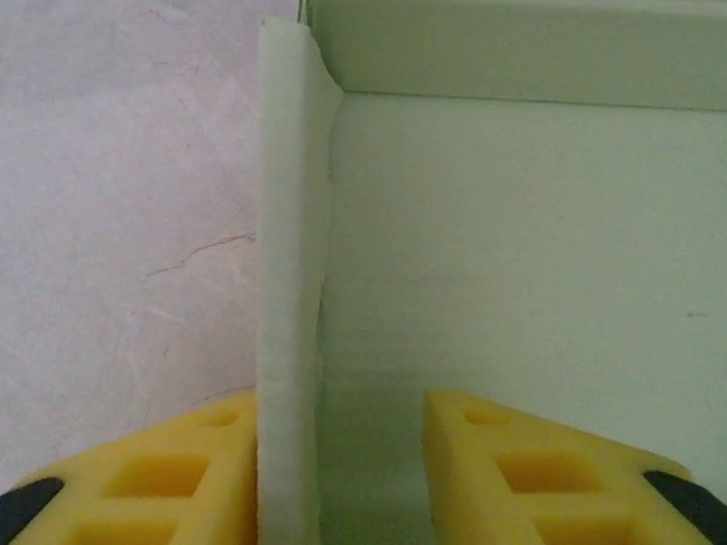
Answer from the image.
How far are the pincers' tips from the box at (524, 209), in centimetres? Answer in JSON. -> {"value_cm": 5.0}
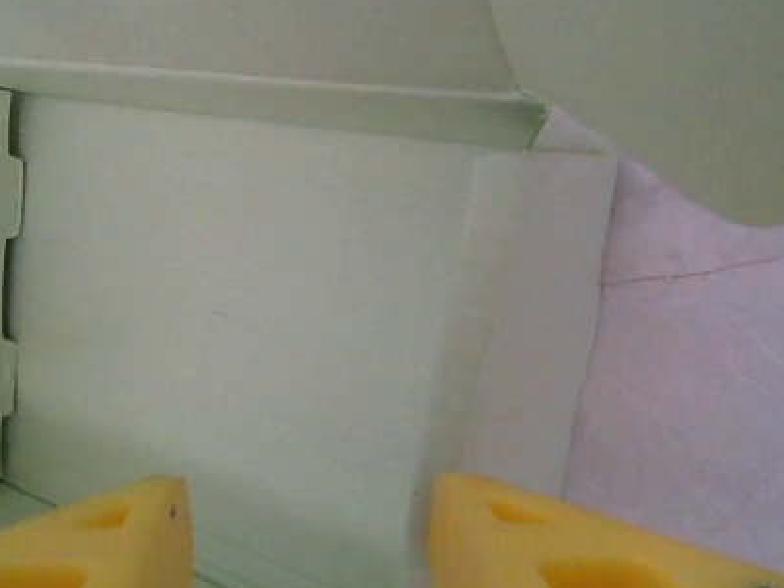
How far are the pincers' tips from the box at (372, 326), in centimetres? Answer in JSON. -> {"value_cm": 5.0}
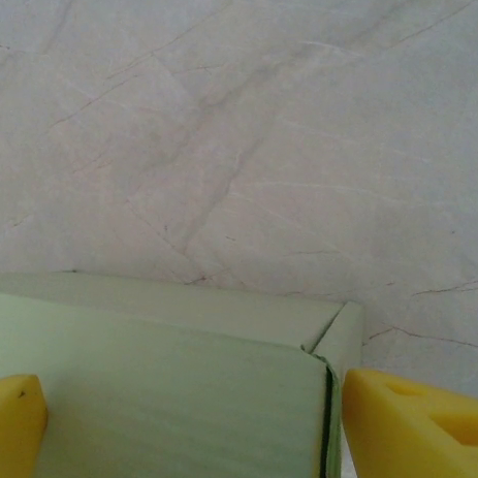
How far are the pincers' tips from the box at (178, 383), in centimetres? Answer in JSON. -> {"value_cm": 1.0}
